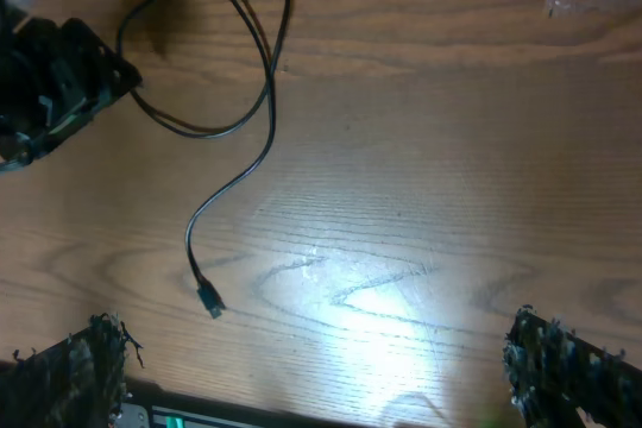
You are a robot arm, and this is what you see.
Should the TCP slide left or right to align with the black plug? Left.
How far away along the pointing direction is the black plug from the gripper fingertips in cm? 29.3 cm.
